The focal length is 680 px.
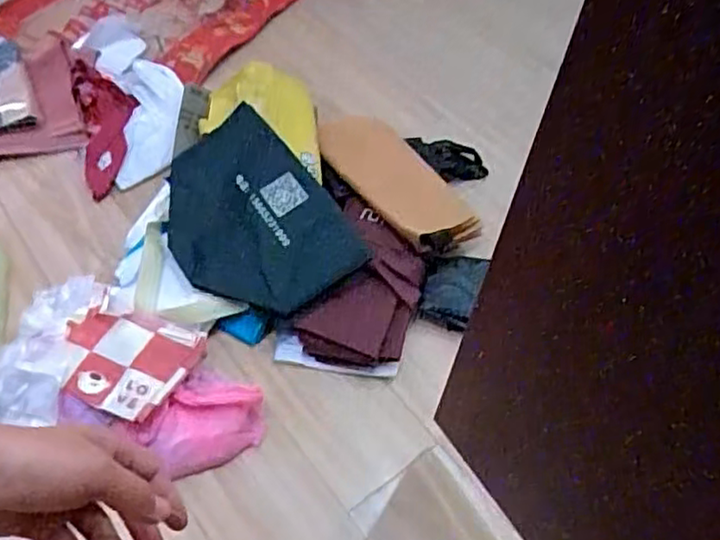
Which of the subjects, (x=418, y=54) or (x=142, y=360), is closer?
(x=142, y=360)

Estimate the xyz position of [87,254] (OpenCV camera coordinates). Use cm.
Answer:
(-34.0, -1.9, 84.4)

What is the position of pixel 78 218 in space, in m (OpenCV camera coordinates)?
(-0.362, -0.066, 0.870)

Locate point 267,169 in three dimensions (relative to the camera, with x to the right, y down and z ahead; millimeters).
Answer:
(-113, -123, 823)

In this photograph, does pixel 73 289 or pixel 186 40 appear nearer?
pixel 73 289

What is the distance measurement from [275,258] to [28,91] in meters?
0.455

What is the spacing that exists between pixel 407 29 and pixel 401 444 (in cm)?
66.2

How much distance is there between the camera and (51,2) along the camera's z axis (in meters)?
1.089

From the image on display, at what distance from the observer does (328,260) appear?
810mm

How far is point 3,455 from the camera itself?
356 millimetres

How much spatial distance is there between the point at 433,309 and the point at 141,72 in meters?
0.526

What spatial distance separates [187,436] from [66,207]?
0.387m

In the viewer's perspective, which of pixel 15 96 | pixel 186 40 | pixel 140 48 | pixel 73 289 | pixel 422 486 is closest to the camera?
pixel 422 486

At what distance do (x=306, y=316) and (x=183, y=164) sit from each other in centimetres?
26.0

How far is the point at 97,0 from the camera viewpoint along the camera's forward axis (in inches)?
43.46

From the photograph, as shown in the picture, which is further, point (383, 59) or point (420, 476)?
point (383, 59)

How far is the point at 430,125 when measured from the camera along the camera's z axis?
1.081m

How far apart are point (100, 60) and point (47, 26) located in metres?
0.179

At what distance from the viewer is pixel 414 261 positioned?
2.766 ft

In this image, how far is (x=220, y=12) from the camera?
3.735 ft

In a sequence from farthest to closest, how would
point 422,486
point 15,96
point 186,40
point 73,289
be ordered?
point 186,40, point 15,96, point 73,289, point 422,486

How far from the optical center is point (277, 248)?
0.798 metres

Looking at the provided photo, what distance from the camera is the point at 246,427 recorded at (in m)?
0.696
